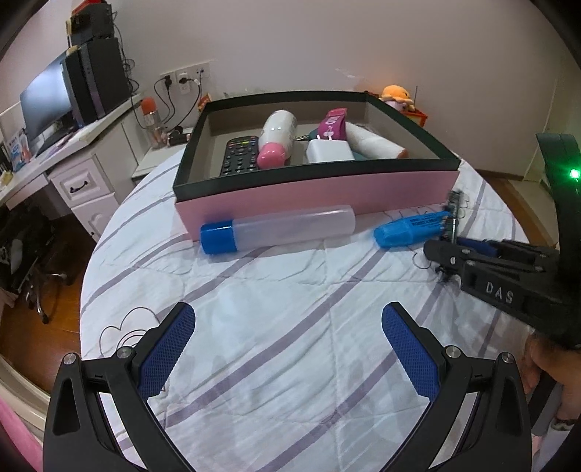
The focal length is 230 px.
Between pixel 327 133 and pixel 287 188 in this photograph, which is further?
pixel 327 133

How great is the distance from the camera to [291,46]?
0.78m

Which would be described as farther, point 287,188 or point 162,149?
point 162,149

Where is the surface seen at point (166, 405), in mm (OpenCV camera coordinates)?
(-79, 108, 98)

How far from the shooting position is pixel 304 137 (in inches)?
11.82

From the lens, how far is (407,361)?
2.88 inches

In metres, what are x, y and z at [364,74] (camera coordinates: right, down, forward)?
(0.386, -0.831, 0.904)

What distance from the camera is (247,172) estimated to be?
0.16 meters

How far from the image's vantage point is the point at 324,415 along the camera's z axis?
0.10m

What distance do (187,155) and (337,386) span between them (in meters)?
0.22

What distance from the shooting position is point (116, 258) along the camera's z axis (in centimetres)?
17.0

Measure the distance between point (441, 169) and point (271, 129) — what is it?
0.19 m

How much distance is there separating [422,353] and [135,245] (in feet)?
0.76

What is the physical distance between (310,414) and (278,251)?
0.408 feet

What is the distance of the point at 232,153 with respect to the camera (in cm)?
25.0

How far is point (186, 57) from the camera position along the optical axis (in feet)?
2.42

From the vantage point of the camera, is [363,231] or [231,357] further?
[363,231]

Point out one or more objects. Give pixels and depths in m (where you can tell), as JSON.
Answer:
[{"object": "monitor", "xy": [46, 107]}, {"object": "remote", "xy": [239, 158], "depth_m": 0.236}, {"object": "white charger", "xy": [329, 153], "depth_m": 0.192}, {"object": "blue tube", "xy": [409, 228], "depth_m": 0.178}, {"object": "pink-capped bottle", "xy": [275, 144], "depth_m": 0.218}, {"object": "blue cap", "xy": [219, 238], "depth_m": 0.167}]
